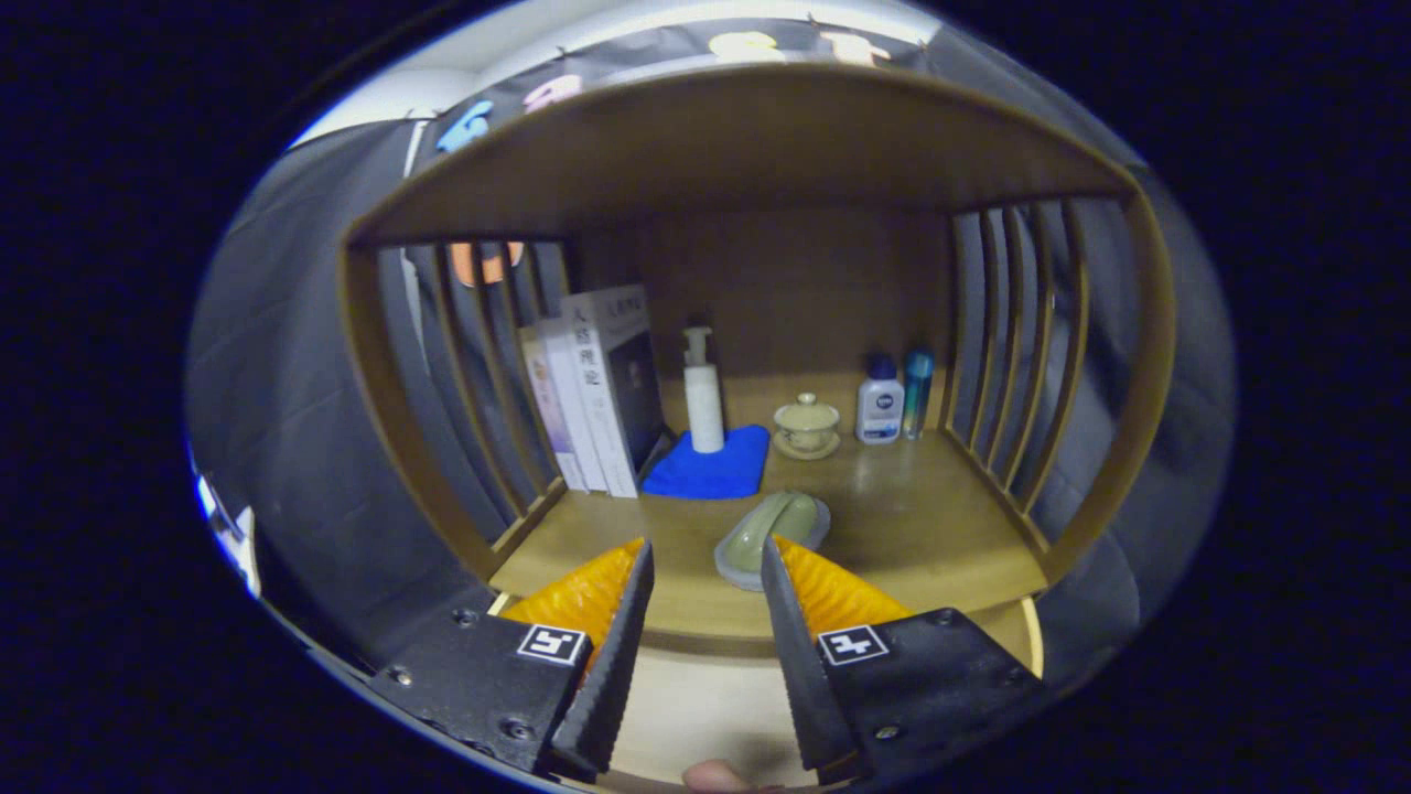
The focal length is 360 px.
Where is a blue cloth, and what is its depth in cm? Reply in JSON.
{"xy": [692, 475], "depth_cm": 39.9}
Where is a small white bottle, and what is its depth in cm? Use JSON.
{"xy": [879, 393], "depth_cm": 41.3}
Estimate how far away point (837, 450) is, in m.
0.44
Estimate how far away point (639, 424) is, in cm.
43.3
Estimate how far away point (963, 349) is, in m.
0.38
